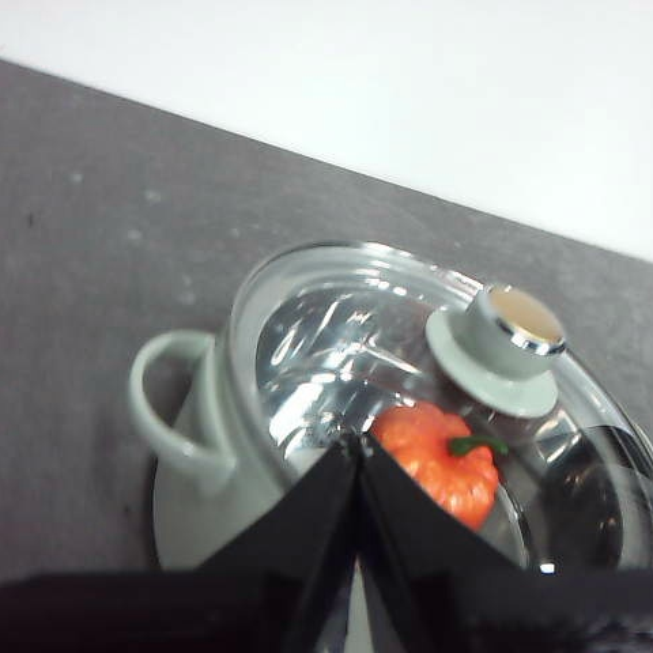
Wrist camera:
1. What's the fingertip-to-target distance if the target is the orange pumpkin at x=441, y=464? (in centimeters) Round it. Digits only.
20
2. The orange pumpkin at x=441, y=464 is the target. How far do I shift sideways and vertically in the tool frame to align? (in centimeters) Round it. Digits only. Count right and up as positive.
4, -11
